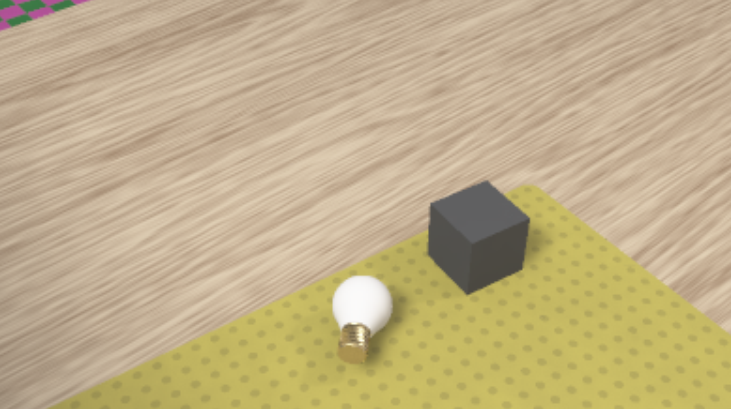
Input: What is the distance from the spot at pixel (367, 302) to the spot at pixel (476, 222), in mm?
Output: 85
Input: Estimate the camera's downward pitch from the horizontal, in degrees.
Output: 40
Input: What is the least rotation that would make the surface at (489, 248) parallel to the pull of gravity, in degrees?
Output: 1
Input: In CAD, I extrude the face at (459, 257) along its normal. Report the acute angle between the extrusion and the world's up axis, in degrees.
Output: 90
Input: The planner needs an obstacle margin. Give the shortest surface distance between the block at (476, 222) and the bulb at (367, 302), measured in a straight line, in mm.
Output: 49
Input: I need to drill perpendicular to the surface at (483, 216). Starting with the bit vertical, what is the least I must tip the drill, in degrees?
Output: 0
